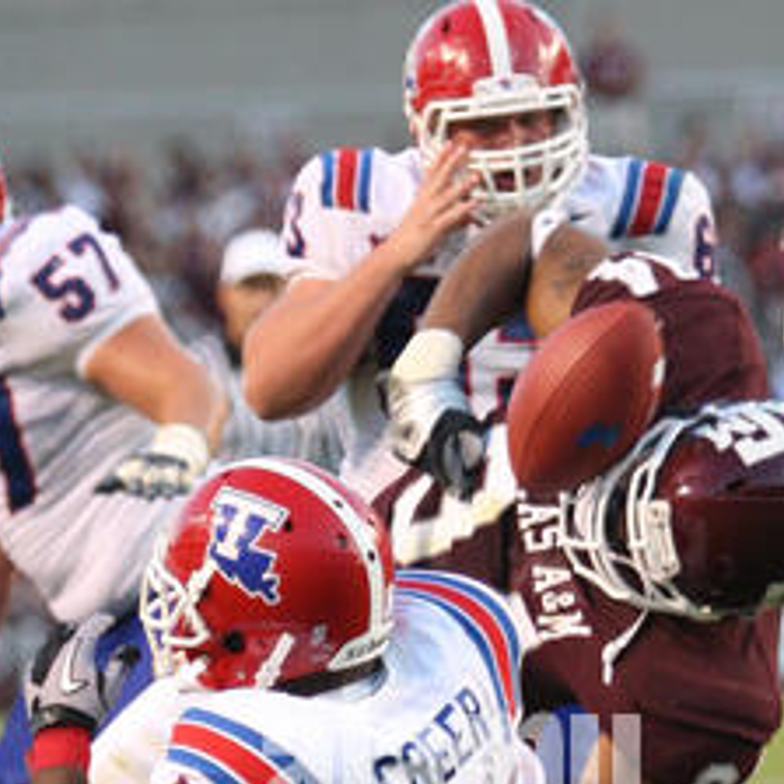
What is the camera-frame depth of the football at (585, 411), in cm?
1043.7
